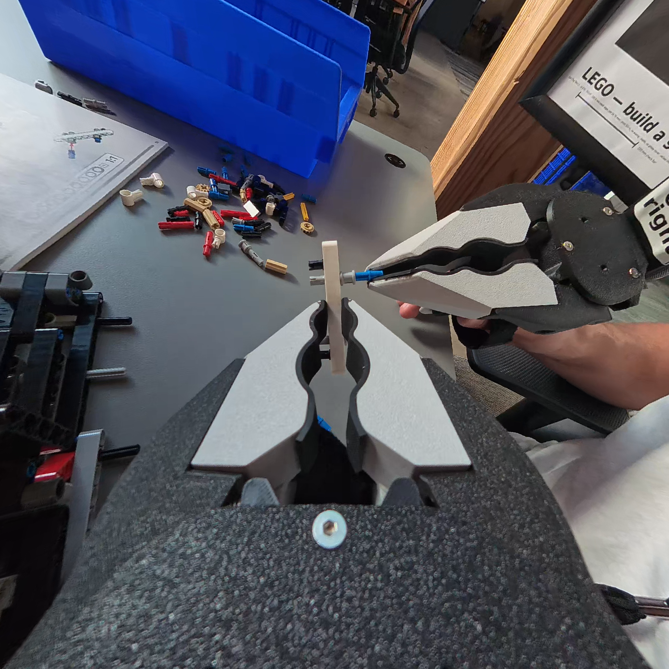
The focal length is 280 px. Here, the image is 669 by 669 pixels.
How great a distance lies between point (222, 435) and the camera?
0.071m

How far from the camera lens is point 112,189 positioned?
0.207m

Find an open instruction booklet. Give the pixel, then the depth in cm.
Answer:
(54, 163), 20.2 cm

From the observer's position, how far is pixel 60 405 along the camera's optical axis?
0.418ft

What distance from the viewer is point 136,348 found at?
158mm

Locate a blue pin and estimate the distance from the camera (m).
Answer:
[367, 275], 0.148 m

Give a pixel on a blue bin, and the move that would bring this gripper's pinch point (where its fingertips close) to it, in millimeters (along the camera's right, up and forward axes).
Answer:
(217, 72), offset (-102, 214, 92)

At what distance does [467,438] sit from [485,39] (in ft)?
24.622

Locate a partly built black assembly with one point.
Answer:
(43,344)

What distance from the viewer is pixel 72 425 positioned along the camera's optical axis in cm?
12.5

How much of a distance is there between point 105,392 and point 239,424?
0.114 metres

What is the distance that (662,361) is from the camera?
286mm

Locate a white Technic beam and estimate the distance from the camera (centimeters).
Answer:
[331,275], 14.5 centimeters

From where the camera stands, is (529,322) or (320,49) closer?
(529,322)

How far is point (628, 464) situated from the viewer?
228 mm

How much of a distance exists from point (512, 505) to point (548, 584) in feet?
0.046

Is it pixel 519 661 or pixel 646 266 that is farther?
pixel 646 266

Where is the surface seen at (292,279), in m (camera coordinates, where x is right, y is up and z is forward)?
(-0.034, 0.044, 0.225)

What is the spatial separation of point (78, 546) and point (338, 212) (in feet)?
0.985

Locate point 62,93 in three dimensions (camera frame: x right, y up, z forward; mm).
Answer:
(-235, 208, 242)

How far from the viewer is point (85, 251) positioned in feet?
0.585

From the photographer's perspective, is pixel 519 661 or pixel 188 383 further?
pixel 188 383
